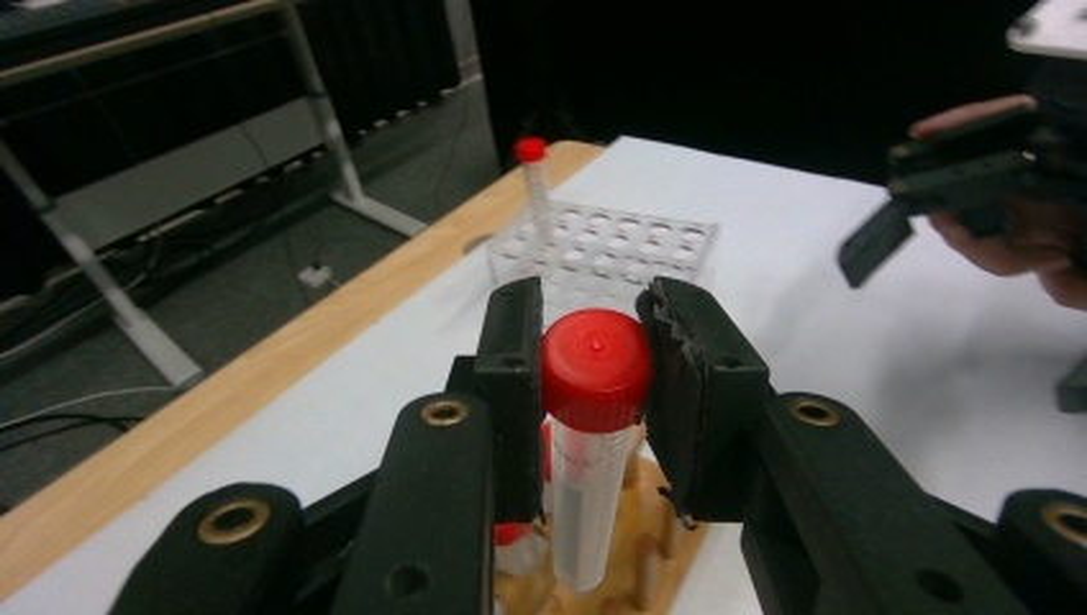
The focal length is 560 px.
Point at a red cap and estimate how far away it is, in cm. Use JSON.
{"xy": [598, 360], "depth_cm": 8.4}
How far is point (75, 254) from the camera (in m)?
1.344
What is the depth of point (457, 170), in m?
2.044
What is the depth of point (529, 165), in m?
0.415
